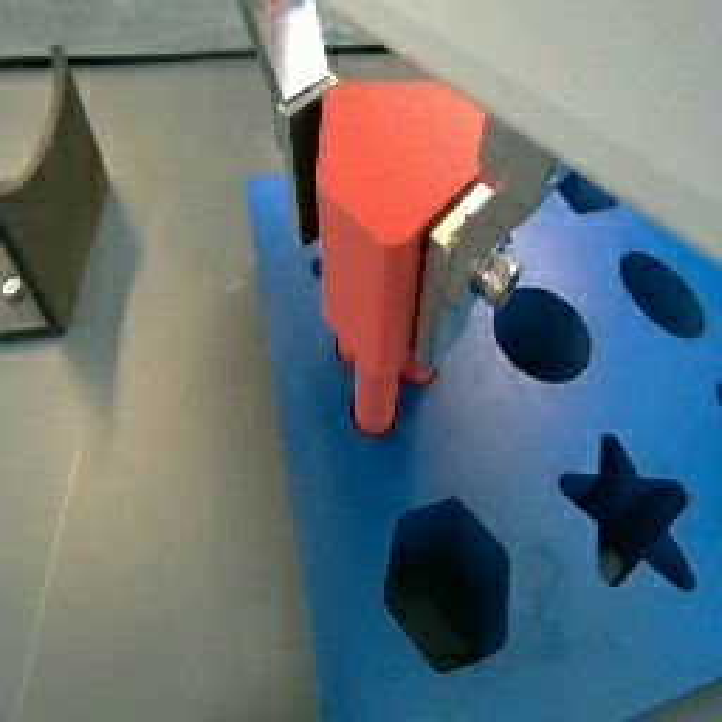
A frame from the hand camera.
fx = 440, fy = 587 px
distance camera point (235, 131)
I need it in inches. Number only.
14.4

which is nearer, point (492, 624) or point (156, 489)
point (492, 624)

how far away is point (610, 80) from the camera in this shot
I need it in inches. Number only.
2.4

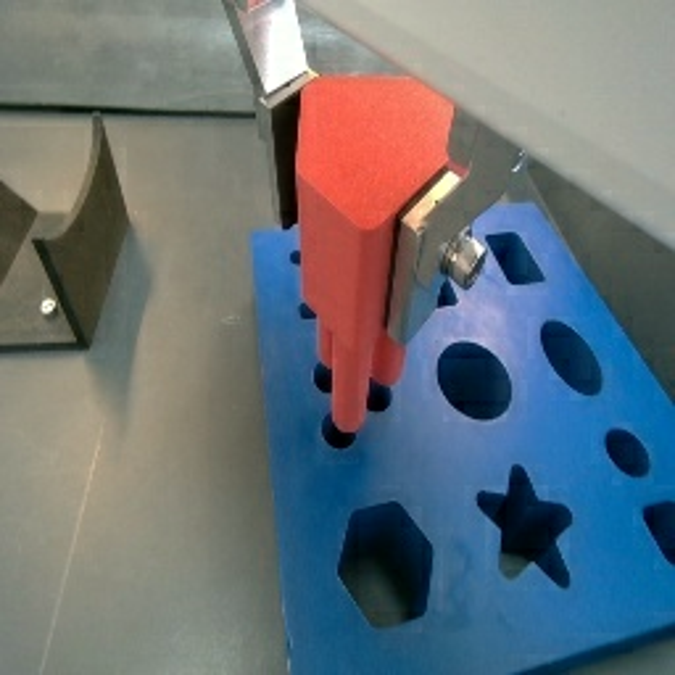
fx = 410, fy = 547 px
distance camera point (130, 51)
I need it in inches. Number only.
18.4

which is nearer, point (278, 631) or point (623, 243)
point (278, 631)

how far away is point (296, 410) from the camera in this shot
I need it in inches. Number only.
8.6

